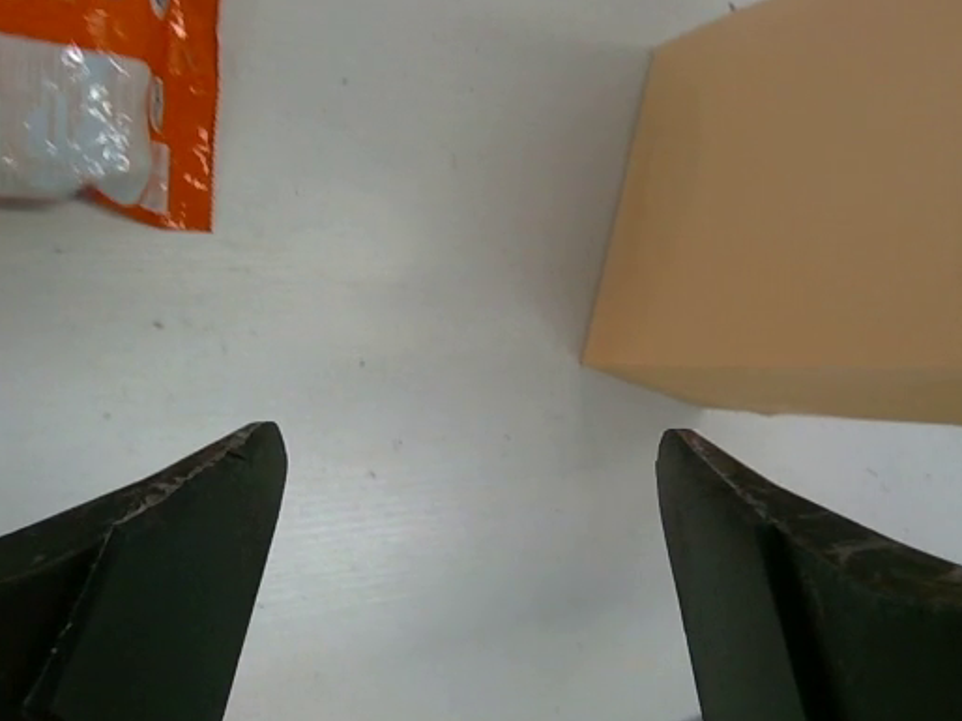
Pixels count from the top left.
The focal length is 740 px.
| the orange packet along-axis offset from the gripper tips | 178 mm |
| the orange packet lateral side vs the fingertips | left |
